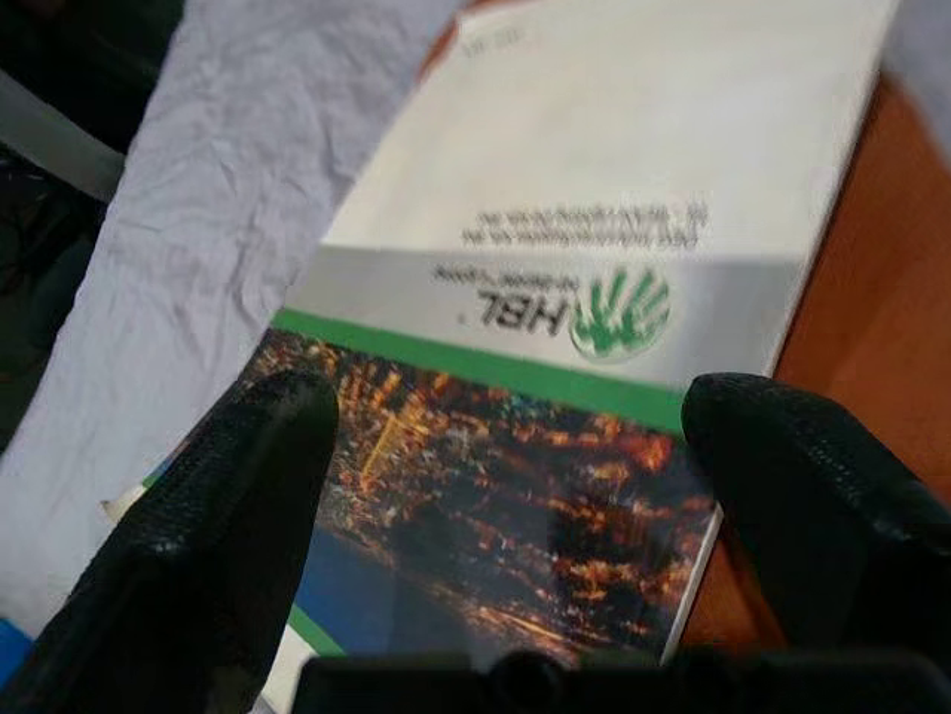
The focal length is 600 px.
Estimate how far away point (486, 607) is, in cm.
13.1
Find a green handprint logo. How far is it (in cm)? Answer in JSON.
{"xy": [612, 327], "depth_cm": 14.2}
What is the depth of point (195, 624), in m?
0.06
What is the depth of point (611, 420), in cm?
13.2
